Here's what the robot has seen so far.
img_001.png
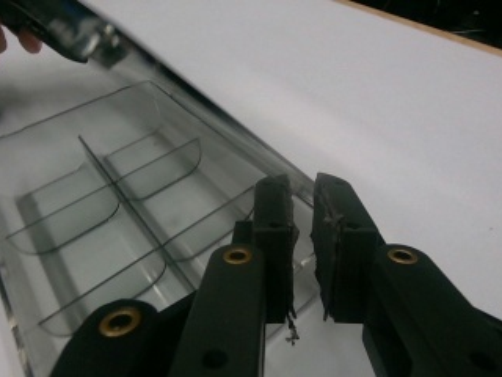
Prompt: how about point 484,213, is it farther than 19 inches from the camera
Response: no

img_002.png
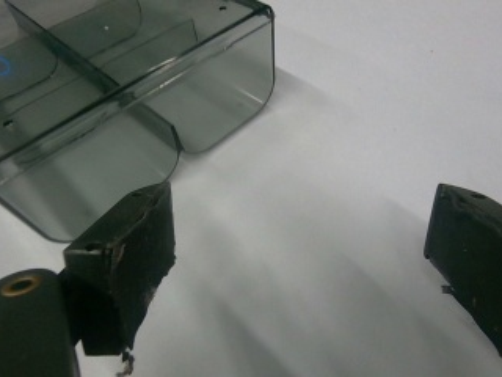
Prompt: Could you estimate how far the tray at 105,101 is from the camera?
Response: ~4.5 inches

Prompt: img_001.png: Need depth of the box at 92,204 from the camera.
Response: ~8.8 inches

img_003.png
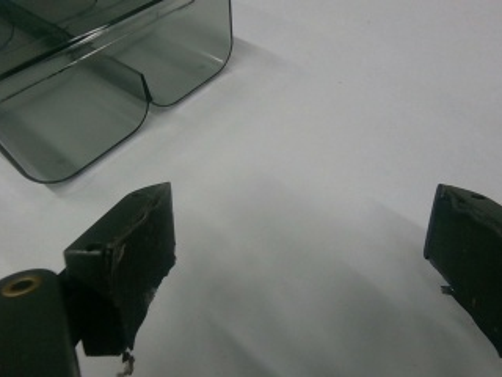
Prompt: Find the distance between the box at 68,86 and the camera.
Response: ~7.3 inches

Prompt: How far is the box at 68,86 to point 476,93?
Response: ~8.6 inches

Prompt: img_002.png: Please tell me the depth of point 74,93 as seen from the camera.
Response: ~7.7 inches

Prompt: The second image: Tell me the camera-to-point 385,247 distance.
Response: ~5.0 inches

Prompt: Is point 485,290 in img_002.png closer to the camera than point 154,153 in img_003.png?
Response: yes

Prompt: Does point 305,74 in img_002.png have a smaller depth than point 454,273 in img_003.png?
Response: no

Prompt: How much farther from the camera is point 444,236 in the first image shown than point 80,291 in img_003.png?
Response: 4.9 inches

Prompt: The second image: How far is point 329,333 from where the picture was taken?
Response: ~4.3 inches

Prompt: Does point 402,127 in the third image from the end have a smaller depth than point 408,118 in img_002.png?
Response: no

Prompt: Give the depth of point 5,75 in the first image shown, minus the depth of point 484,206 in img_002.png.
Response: 11.5 inches

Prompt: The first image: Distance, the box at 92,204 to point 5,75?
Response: ~9.8 inches

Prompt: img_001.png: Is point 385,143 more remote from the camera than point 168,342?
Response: yes

